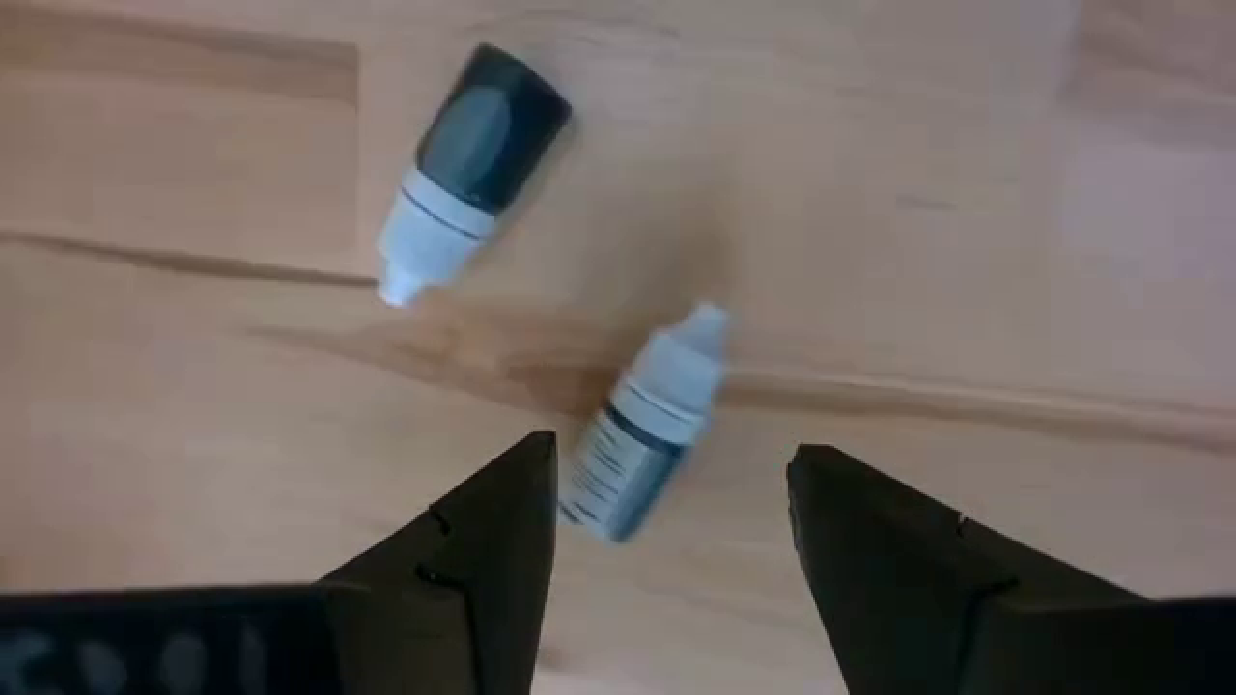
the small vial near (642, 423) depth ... 0.115 meters.
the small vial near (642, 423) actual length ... 0.048 meters.
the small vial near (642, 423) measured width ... 0.018 meters.
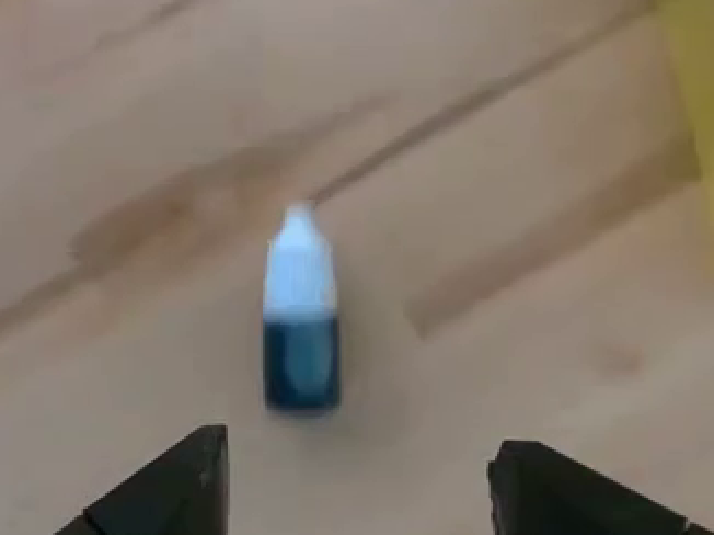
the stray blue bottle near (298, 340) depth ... 0.165 meters.
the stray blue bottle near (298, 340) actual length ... 0.049 meters.
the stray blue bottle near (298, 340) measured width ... 0.017 meters.
